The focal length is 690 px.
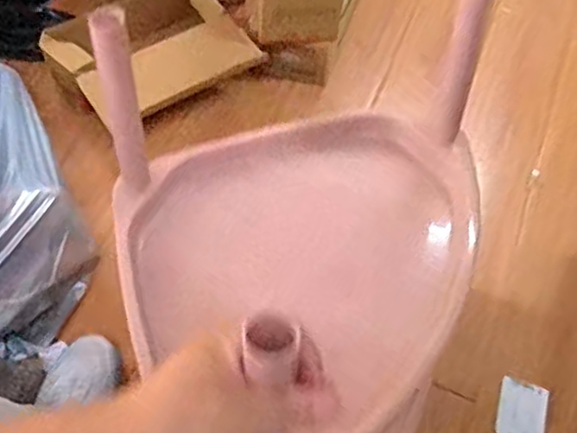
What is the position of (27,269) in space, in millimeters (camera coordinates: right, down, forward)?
(-325, 65, 826)

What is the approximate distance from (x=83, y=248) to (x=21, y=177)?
13.1cm

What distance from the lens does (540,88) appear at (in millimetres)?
1236

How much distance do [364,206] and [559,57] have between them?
2.493ft

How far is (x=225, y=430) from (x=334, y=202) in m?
0.375

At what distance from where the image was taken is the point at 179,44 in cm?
114.8

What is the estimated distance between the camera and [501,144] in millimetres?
1157

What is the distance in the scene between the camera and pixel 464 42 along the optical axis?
65.6cm

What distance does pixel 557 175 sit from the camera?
44.88 inches

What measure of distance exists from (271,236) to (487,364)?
1.403 feet

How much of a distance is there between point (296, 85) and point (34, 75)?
45.8cm

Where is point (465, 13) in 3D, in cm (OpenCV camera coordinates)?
(16.0, -18.7, 64.5)

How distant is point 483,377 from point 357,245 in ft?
1.244

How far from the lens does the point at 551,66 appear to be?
4.170 ft

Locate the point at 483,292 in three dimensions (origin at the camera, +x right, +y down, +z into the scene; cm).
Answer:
(27.4, 10.8, 100.8)

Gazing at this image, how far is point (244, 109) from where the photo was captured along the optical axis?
47.98 inches

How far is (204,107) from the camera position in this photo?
116.8 centimetres

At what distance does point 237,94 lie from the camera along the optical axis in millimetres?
1189
